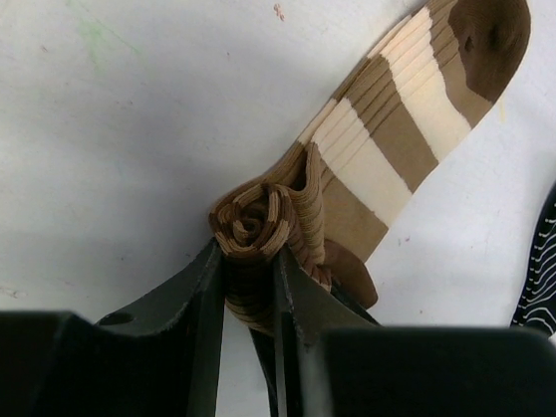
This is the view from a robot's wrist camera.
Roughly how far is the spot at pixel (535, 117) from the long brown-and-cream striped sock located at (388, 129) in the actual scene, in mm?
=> 138mm.
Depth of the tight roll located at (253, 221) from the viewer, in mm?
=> 145mm.
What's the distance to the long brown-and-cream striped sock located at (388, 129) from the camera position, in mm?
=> 180mm.
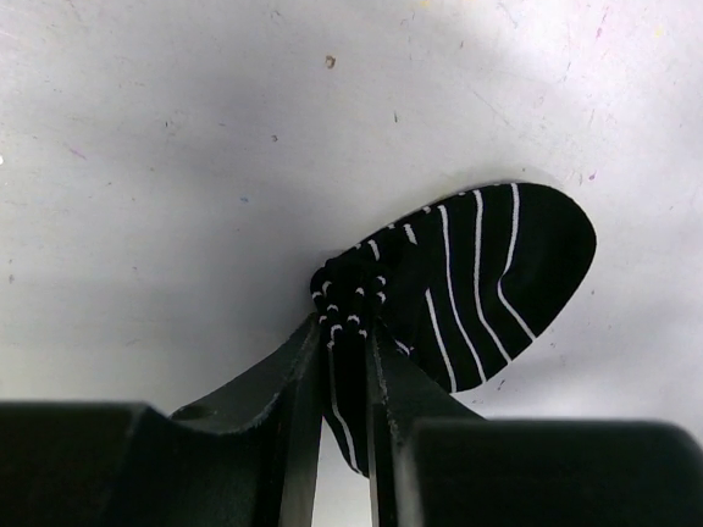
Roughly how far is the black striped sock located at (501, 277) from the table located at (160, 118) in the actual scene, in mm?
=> 122mm.
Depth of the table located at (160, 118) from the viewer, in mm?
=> 106mm.
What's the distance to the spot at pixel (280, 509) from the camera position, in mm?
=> 67mm.
